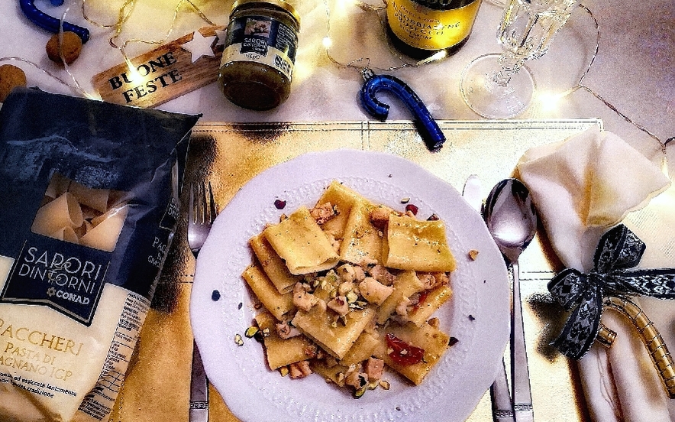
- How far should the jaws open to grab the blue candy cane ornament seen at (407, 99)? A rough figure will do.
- 4 centimeters.
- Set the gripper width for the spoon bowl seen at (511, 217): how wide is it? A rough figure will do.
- 4 centimeters.
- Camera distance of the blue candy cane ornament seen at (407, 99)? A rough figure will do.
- 74 centimeters.
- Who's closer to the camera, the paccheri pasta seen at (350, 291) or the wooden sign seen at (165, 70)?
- The paccheri pasta.
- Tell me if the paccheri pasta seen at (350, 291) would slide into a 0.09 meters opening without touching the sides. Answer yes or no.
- No.
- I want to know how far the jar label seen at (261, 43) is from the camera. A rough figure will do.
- 69 centimeters.
